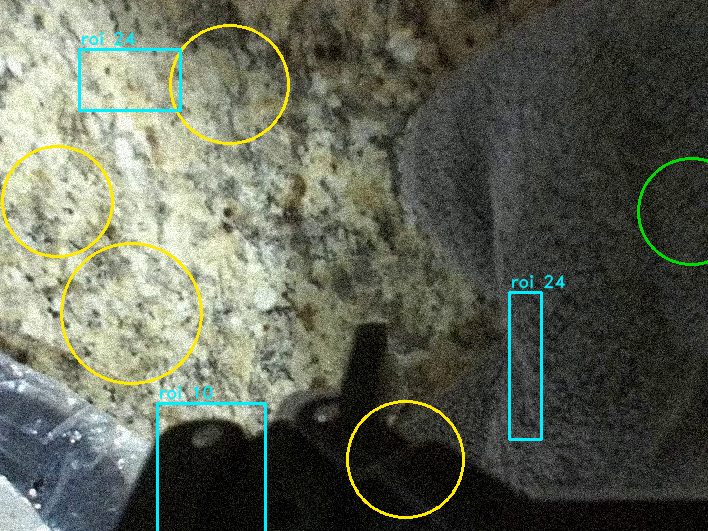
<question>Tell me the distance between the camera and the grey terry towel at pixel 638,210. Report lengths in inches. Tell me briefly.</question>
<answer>About 6.0 in from the camera.</answer>
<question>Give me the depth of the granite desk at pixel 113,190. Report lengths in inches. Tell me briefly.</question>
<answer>Depth: 10.9 in.</answer>
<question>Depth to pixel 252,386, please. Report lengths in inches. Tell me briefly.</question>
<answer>11.1 in.</answer>
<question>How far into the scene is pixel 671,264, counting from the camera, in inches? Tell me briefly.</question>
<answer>It's roughly 6.2 in from the lens.</answer>
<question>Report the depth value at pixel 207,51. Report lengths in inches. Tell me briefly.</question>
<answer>Close to 9.8 in.</answer>
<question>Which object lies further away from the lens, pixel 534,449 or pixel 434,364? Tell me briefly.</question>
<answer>Probably pixel 434,364.</answer>
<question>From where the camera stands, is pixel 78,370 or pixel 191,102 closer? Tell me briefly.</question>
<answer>Pixel 191,102 is closer.</answer>
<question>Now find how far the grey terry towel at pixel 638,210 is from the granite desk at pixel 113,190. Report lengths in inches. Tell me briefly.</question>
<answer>~7.9 in</answer>
